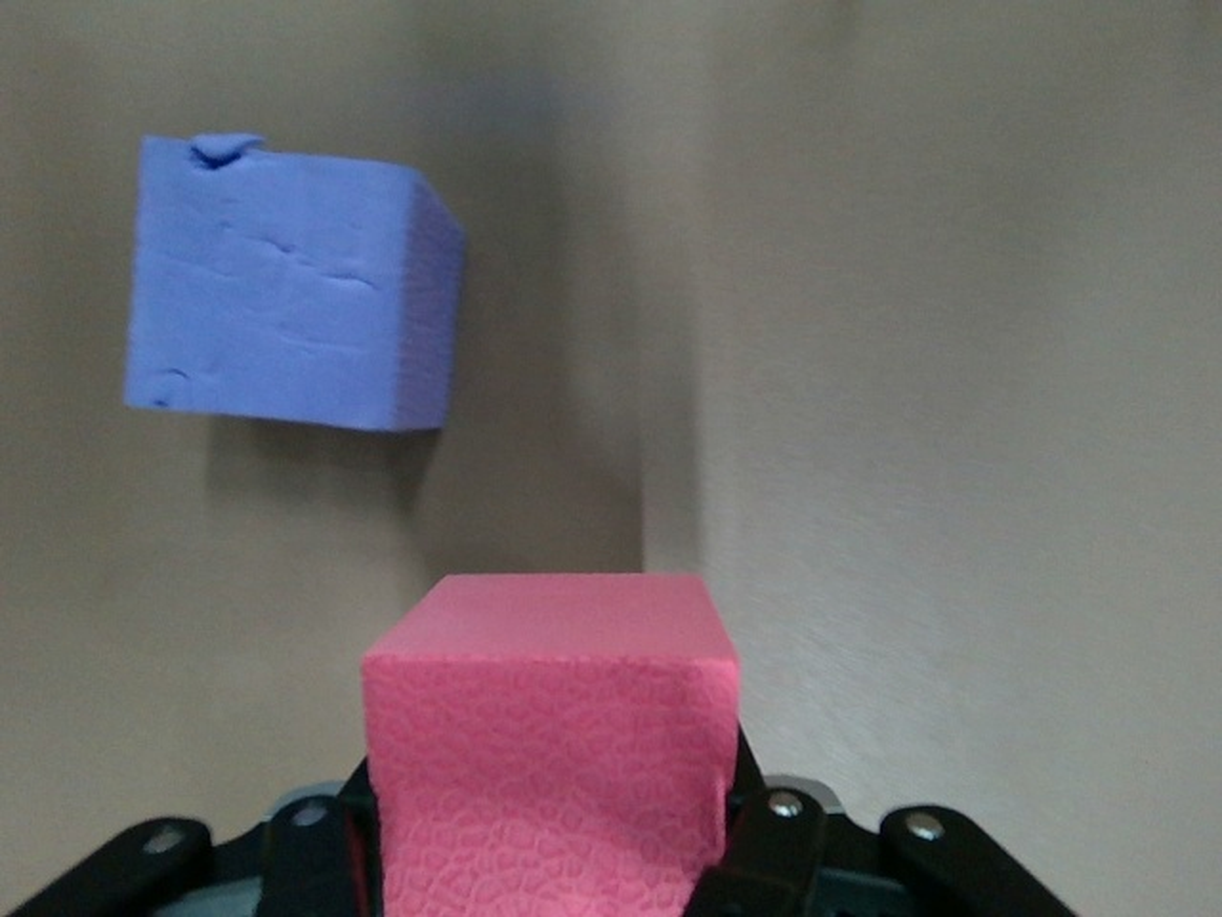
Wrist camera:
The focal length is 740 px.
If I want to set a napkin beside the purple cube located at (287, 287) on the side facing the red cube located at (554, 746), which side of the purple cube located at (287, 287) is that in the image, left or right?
Right.

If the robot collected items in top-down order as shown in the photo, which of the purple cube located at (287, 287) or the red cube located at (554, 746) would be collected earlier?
The purple cube.

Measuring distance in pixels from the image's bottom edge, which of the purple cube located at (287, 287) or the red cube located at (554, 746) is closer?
The red cube.

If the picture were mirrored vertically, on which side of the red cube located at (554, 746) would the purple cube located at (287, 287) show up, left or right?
Left.

